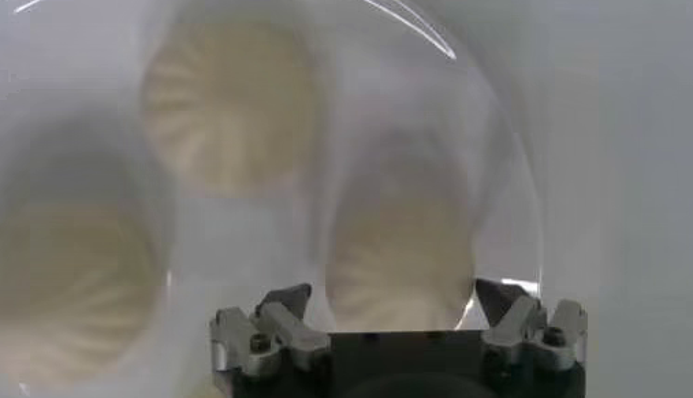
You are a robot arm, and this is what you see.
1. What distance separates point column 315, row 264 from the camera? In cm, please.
About 24.9 cm.
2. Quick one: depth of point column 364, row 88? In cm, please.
About 24.0 cm.
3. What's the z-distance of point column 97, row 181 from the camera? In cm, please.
About 22.9 cm.
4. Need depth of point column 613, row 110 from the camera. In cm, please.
About 26.6 cm.
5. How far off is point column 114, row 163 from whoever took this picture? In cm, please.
About 23.0 cm.
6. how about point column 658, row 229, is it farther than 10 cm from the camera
Yes.
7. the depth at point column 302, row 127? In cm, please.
About 21.8 cm.
